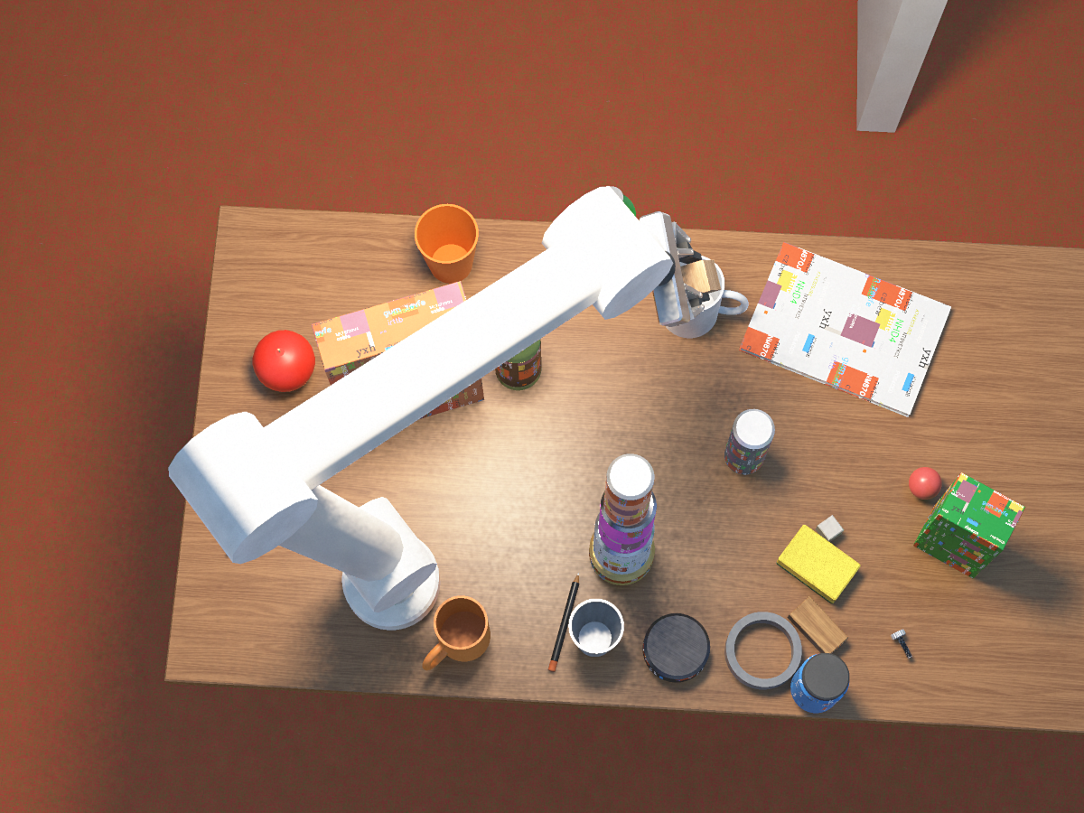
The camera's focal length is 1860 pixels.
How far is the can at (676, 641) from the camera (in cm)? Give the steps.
Real size ≈ 8.7 cm
Edges: (676, 613), (676, 682)
Size in pixels = 682 - 613 = 69 px
Depth = focal length × real size / size in pixels = 1860 × 8.7 / 69 = 234.5 cm
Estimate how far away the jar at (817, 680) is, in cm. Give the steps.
Real size ≈ 6.1 cm
Edges: (802, 664), (837, 700)
Size in pixels = √((837 - 802)² + (700 - 664)²) = 50 px
Depth = focal length × real size / size in pixels = 1860 × 6.1 / 50 = 226.9 cm
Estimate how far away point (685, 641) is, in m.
2.37
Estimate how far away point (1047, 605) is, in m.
2.42
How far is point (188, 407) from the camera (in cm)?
331.1
